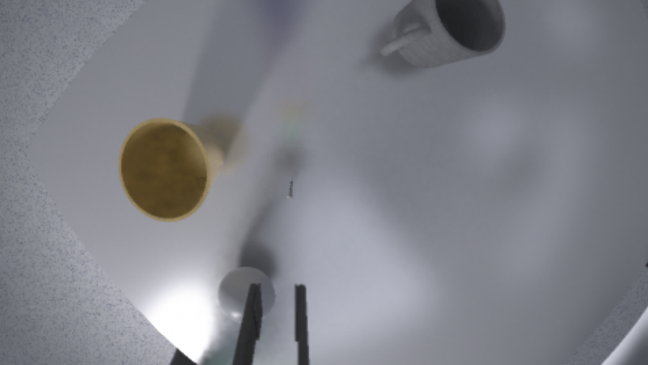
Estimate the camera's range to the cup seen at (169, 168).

I'd estimate 10 in.

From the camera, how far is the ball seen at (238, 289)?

The depth is 11 in.

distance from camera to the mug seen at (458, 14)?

10 in, roughly.

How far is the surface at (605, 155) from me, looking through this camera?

About 14 in.

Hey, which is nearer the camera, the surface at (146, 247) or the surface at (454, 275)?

It looks like the surface at (146, 247) is nearer.

